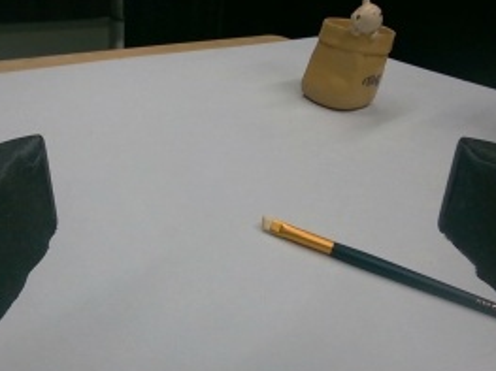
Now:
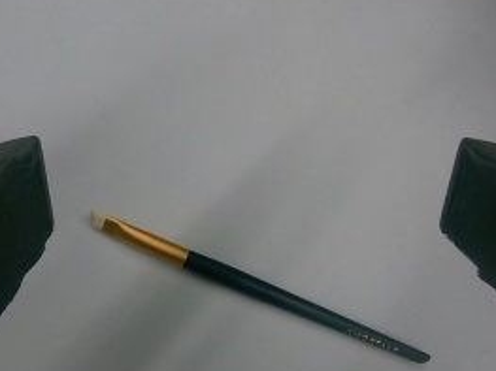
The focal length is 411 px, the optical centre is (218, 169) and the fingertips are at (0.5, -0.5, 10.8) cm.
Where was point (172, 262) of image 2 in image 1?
[322, 251]
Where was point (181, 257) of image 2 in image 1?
[329, 246]
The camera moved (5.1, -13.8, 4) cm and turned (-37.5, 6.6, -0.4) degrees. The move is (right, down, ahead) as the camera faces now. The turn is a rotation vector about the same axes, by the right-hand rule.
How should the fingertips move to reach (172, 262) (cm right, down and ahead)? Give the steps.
Match in image 1: (322, 251)
Lens distortion: small
Without the rotation = (322, 251) rotated by (37.5, -6.6, 0.4) degrees = (279, -32)
Parallax in y = -32 - 262 = -294 px
Pixels from centre = -32 - 169 = -201 px
Depth = (focal length * move down - pixels from centre * move ahead) / parallax = (411 * (-13.8) - (-201) * 4) / (-294) = (-5671.8 - (-804)) / (-294) = -4867.8 / (-294) = 16.6 cm
Right of the camera = (x - centre x) * depth / focal length = (172 - 218) * 16.6 / 411 = -1.9 cm
Down from the camera = (y - centre y) * depth / focal length = (262 - 169) * 16.6 / 411 = 3.8 cm
Offset = (right, down, depth) - fingertips = (-1.9, 3.8, 16.6) - (0.5, -0.5, 10.8) = (-2.4, 4.3, 5.8) cm
Between the fingers? no
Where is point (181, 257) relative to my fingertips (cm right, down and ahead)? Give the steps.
Match in image 1: (329, 246)
Lens distortion: small
Without the rotation = (329, 246) rotated by (37.5, -6.6, 0.4) degrees = (287, -37)
Parallax in y = -37 - 257 = -294 px
Pixels from centre = -37 - 169 = -206 px
Depth = (focal length * move down - pixels from centre * move ahead) / parallax = (411 * (-13.8) - (-206) * 4) / (-294) = (-5671.8 - (-824)) / (-294) = -4847.8 / (-294) = 16.5 cm
Right of the camera = (x - centre x) * depth / focal length = (181 - 218) * 16.5 / 411 = -1.5 cm
Down from the camera = (y - centre y) * depth / focal length = (257 - 169) * 16.5 / 411 = 3.5 cm
Offset = (right, down, depth) - fingertips = (-1.5, 3.5, 16.5) - (0.5, -0.5, 10.8) = (-2.0, 4.0, 5.7) cm
Between the fingers? no
